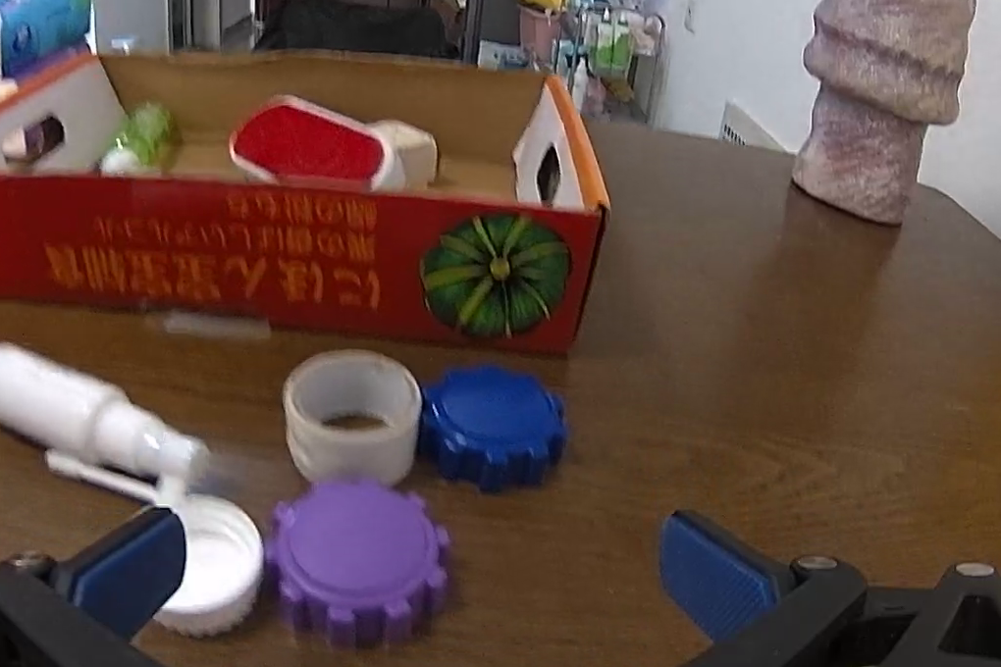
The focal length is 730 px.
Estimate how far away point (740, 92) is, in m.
1.378
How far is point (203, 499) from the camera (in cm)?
21.0
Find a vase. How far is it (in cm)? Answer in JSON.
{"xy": [894, 18], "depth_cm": 41.0}
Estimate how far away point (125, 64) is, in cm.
46.3
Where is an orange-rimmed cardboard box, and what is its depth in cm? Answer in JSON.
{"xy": [485, 257], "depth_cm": 28.4}
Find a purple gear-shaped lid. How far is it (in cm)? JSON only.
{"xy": [354, 558], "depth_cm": 19.6}
